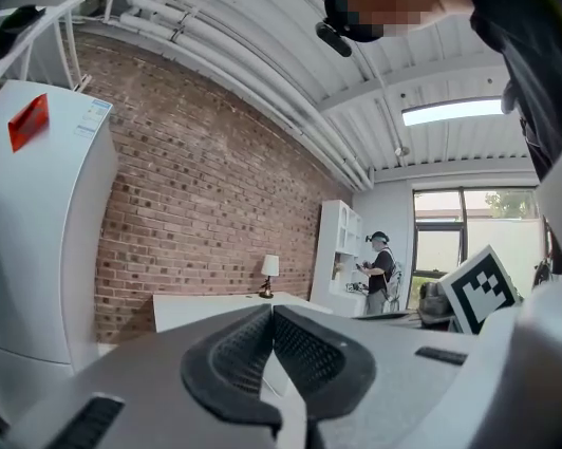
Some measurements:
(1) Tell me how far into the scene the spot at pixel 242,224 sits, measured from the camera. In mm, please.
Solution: 1323 millimetres from the camera.
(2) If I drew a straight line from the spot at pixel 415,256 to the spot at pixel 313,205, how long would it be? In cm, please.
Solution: Looks like 228.0 centimetres.
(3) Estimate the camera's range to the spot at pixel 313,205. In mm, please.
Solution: It's about 2110 millimetres away.
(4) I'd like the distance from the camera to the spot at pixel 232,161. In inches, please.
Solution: 49.4 inches or so.
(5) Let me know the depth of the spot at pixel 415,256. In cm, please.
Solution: 245.8 centimetres or so.
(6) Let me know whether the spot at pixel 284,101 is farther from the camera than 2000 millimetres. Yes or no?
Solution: No
